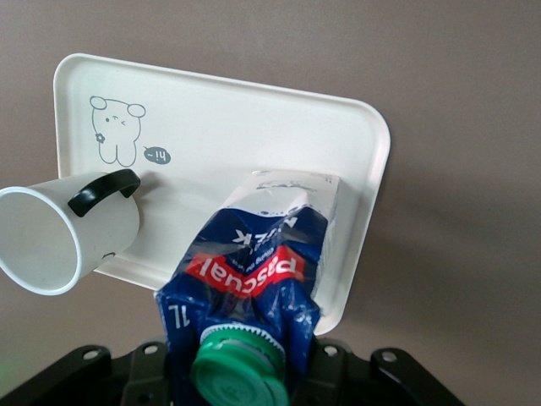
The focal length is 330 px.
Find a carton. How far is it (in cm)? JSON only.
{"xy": [253, 254], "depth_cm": 13.9}
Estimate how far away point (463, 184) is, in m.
0.26
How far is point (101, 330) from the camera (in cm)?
39.7
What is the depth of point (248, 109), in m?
0.28
